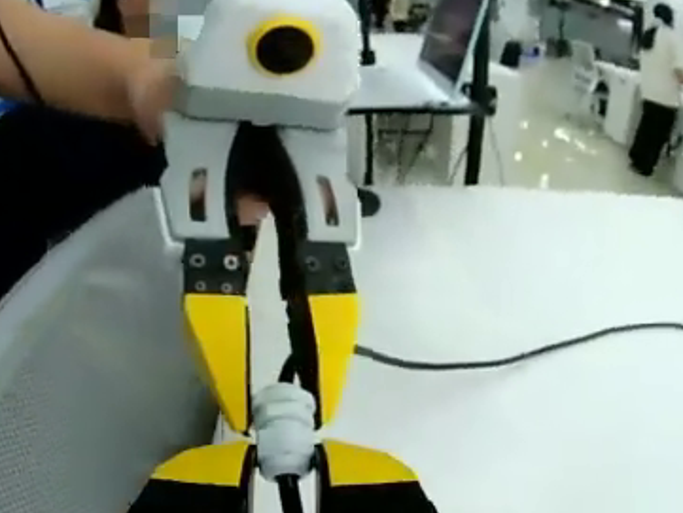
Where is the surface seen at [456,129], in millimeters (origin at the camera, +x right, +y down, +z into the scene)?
(650, -679, 2063)

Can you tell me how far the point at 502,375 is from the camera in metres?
0.355

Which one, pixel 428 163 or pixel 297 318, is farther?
pixel 428 163

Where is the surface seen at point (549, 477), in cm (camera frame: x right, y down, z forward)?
(18.2, 18.0, 26.6)

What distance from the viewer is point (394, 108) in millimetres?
597

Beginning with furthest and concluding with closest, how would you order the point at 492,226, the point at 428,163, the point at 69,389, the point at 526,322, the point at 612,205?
the point at 428,163 → the point at 612,205 → the point at 492,226 → the point at 526,322 → the point at 69,389

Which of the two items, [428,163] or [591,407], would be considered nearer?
[591,407]

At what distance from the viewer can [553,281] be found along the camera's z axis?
47.1 cm

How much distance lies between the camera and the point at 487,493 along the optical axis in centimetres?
26.0

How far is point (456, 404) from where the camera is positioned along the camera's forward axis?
1.088 feet

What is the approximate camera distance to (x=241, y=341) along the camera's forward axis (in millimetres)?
145

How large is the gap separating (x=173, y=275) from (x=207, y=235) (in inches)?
8.59

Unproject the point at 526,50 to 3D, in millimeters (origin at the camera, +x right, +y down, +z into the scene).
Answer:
(2658, -2734, 4552)

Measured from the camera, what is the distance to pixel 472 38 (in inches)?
20.88

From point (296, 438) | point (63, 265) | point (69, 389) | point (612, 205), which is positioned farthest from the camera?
point (612, 205)

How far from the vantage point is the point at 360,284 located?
462mm

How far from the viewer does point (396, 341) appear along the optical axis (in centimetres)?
39.2

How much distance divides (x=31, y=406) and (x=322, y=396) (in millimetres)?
195

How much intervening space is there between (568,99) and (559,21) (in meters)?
1.416

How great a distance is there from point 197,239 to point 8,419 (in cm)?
18.1

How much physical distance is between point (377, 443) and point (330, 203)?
0.709 ft

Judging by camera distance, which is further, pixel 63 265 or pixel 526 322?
pixel 526 322

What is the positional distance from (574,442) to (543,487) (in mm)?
58
